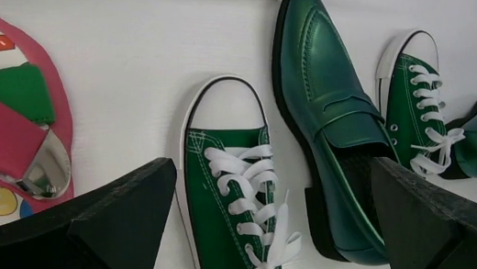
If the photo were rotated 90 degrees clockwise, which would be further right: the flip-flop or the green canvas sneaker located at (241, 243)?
the flip-flop
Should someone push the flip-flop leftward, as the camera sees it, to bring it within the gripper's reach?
no
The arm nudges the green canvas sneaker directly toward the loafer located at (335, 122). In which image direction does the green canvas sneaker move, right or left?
right
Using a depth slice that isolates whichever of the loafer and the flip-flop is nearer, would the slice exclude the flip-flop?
no
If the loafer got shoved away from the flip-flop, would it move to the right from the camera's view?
yes
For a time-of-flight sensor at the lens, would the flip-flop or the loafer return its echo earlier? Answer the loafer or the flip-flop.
the flip-flop
